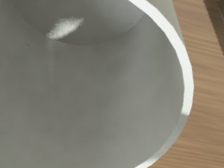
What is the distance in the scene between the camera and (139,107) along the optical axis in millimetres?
180

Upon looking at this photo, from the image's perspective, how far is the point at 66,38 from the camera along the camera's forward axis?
249 mm

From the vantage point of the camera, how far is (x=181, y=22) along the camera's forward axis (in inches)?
9.72

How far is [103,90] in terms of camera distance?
0.685 ft

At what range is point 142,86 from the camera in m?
0.19

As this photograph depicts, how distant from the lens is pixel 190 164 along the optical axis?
1.044ft
